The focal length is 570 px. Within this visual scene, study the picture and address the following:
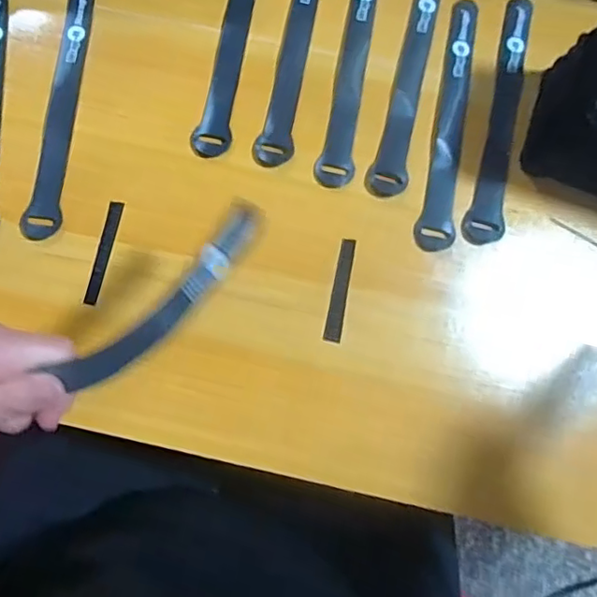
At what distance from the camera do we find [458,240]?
41.7cm

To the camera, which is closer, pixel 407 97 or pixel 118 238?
pixel 118 238

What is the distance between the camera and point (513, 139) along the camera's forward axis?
44.2 centimetres

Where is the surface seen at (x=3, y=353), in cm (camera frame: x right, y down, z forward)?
(-13.2, 2.5, 24.3)

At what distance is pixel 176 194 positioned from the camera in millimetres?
391

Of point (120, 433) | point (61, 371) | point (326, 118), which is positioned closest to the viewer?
point (61, 371)

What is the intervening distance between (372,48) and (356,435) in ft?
0.938

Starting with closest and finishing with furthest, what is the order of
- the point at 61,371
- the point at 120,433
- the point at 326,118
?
the point at 61,371 < the point at 120,433 < the point at 326,118

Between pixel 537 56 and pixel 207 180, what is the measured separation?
0.899 feet

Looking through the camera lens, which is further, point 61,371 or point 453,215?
point 453,215

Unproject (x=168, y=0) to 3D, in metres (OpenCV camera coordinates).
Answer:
(-0.101, -0.235, 0.418)

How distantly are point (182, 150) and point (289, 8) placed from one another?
0.146 m

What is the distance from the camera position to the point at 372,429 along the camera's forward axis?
400mm

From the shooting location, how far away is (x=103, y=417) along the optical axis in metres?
0.375

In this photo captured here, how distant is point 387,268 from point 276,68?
170mm

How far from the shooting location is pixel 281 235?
15.92 inches

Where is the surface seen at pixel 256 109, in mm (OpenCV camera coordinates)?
(-31, -140, 409)

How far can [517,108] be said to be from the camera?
0.446 metres

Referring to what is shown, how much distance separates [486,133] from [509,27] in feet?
0.319

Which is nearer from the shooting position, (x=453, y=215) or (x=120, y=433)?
(x=120, y=433)

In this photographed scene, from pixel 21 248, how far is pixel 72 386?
0.516 feet

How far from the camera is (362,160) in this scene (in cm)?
41.5

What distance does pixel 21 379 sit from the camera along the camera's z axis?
0.816 ft
